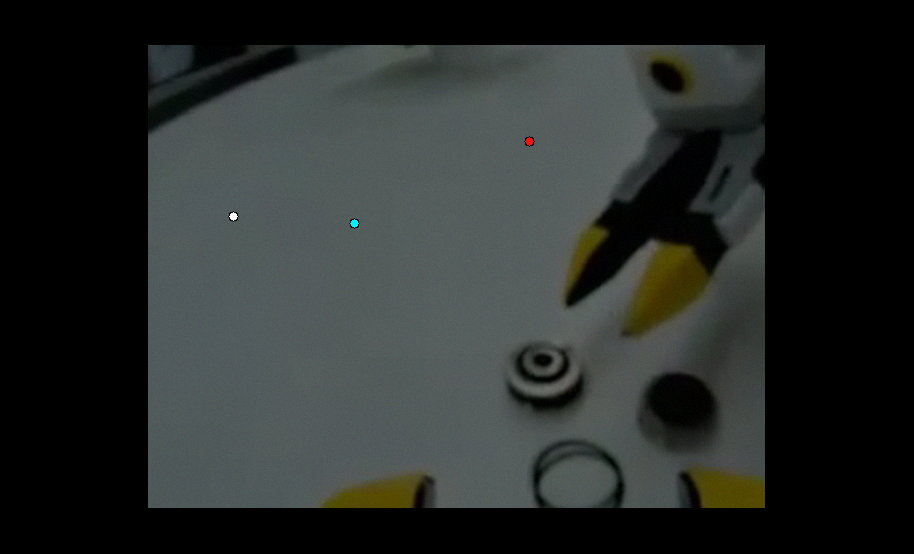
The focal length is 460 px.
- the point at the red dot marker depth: 521mm
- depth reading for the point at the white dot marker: 466mm
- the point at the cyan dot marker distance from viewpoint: 420mm
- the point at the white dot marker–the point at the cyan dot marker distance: 161mm
